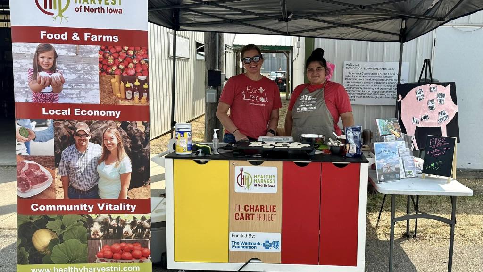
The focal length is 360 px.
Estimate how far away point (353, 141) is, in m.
2.60
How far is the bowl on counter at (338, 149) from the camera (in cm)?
263.5
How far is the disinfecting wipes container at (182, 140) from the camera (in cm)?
261.9
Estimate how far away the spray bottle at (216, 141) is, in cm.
272.7
